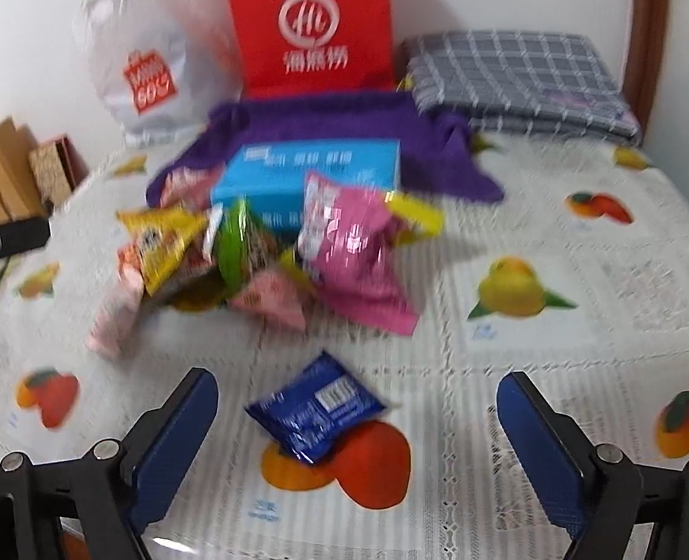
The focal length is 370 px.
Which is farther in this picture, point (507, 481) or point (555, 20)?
point (555, 20)

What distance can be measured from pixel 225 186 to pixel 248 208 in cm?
6.5

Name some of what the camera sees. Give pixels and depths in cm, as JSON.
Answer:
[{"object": "dark blue packet", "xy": [316, 413], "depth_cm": 19.6}, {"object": "bright pink bag", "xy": [352, 259], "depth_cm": 22.9}]

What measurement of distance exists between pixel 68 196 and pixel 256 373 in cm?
89.4

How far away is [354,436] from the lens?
200 millimetres

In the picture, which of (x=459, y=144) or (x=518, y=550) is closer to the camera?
(x=518, y=550)

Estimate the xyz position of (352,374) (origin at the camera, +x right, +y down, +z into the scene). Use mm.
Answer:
(5, 59, 227)

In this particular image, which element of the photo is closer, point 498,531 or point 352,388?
point 498,531

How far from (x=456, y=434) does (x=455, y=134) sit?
1.024ft

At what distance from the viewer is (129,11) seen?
0.366 meters

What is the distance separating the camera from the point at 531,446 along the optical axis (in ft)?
0.272

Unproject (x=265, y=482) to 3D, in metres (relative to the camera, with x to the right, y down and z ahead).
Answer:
(-0.045, 0.114, 0.184)

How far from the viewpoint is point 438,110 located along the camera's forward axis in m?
0.419

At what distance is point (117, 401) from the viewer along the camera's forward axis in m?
0.225

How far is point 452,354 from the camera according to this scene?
0.228m

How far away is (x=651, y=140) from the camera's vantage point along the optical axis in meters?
0.496

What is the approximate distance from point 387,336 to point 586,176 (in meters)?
0.324

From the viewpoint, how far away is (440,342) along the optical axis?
23.5cm
